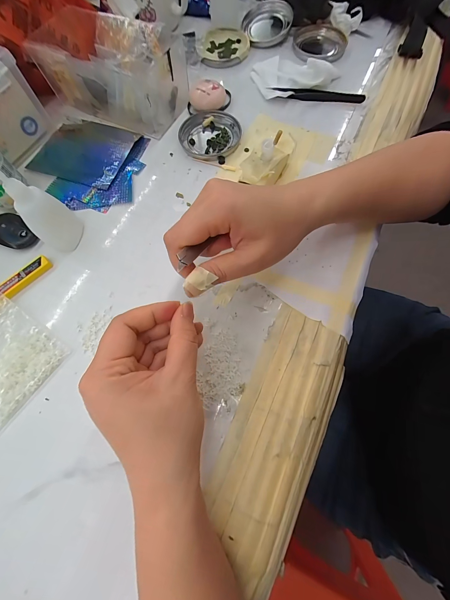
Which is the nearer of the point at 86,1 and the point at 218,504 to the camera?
the point at 218,504

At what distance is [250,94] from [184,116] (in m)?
0.103

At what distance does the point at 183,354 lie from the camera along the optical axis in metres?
0.167

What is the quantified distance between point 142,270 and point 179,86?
0.873 ft

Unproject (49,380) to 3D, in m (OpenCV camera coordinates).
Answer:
(-0.164, 0.075, 0.232)

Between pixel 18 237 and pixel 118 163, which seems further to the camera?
pixel 118 163

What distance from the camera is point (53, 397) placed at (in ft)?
0.751

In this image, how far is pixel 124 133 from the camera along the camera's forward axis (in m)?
0.333

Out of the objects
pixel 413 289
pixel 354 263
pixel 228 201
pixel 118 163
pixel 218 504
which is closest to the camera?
pixel 228 201

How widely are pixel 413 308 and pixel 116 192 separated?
49.1cm

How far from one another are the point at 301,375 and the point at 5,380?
26.7cm

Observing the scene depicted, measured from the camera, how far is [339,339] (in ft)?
0.770

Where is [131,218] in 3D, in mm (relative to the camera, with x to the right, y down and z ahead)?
(-109, -95, 286)

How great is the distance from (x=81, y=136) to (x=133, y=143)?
0.084 meters

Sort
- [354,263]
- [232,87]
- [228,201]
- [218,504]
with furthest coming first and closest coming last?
[232,87] → [354,263] → [218,504] → [228,201]

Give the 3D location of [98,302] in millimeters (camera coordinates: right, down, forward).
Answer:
(-131, 2, 256)

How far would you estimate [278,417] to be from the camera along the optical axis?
21.1cm

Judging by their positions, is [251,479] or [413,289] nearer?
[251,479]

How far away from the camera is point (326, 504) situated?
0.375 meters

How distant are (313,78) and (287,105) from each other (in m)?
0.040

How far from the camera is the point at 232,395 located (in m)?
0.223

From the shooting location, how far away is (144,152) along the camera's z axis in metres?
0.318

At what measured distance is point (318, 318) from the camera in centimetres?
23.9
